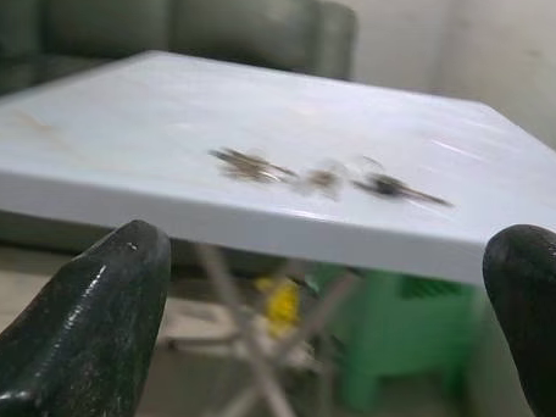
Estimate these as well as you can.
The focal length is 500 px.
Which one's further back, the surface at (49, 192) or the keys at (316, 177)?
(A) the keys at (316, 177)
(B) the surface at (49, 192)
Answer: (A)
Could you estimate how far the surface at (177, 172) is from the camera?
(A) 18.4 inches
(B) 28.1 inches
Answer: (A)
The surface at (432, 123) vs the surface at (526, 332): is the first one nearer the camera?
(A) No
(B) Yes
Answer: (A)
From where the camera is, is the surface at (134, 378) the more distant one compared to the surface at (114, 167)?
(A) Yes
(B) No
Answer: (B)
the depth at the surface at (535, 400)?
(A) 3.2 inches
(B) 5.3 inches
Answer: (A)
